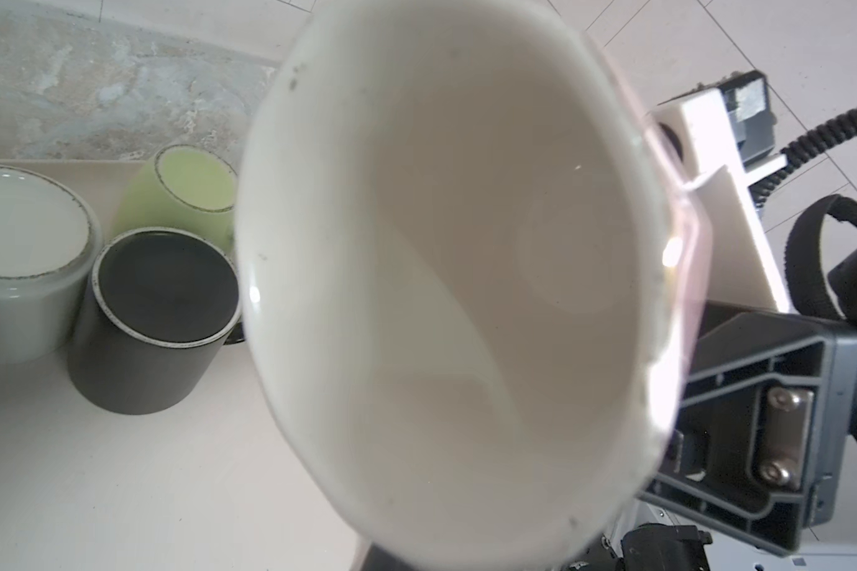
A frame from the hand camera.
**Question:** To slide the black mug at pixel (156, 317) to the horizontal centre of the photo, which way should it move, left or right?
A) left
B) right
**Answer:** B

**Question:** A card covers exactly one half of the image, left or right. Which half must it be if the green mug at pixel (181, 191) is showing?
A) right
B) left
**Answer:** A

**Question:** If a loop walks image rows from top to bottom, which of the black mug at pixel (156, 317) or the green mug at pixel (181, 191) does it hit last?
A) the green mug
B) the black mug
**Answer:** B

